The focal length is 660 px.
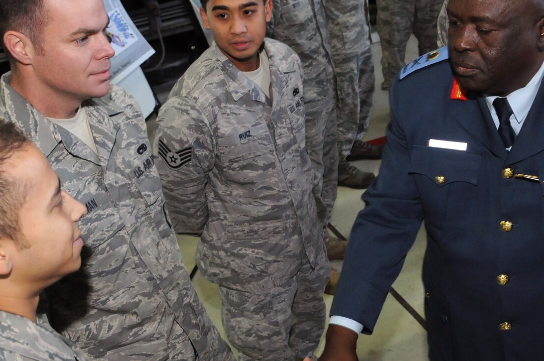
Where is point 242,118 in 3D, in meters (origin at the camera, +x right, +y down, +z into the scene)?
(-0.09, -0.21, 2.23)

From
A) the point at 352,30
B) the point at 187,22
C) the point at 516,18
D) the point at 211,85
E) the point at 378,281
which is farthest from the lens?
the point at 187,22

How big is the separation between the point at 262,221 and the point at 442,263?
846 millimetres

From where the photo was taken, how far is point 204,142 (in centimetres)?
219

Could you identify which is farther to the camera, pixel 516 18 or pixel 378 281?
pixel 378 281

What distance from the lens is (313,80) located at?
3.66 m

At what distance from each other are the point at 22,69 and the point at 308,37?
214cm

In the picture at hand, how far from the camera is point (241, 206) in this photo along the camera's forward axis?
2.31 m

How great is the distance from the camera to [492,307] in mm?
1519

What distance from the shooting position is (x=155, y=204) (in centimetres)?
195

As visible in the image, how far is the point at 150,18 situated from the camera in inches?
207

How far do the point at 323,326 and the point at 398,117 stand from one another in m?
1.23

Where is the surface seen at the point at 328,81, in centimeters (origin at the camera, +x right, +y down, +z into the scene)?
(32, -56, 372)

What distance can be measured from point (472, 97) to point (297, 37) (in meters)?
2.21

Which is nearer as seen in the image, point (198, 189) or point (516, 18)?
point (516, 18)

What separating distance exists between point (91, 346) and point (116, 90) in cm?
73

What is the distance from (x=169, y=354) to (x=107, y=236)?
400mm

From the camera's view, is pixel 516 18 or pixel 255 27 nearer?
pixel 516 18

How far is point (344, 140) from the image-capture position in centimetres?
429

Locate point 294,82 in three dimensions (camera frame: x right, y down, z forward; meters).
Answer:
(0.08, -0.36, 2.43)

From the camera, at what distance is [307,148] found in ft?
11.3

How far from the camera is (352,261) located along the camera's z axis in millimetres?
1671

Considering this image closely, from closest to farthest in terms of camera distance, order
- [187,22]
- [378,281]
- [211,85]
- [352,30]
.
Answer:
[378,281], [211,85], [352,30], [187,22]
